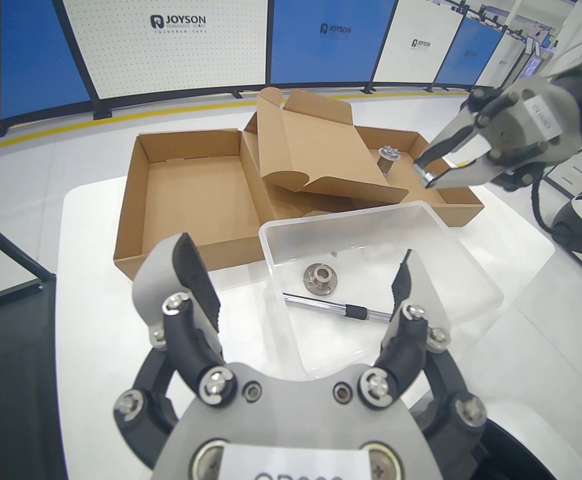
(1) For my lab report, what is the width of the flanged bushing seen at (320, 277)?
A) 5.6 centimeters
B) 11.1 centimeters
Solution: A) 5.6 centimeters
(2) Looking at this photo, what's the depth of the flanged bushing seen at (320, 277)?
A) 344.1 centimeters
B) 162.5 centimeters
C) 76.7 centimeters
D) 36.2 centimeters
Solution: D) 36.2 centimeters
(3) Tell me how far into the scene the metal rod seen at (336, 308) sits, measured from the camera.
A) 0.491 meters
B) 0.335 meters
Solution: B) 0.335 meters
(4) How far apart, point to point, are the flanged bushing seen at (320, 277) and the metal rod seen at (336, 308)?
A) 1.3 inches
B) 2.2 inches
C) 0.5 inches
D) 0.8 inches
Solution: B) 2.2 inches
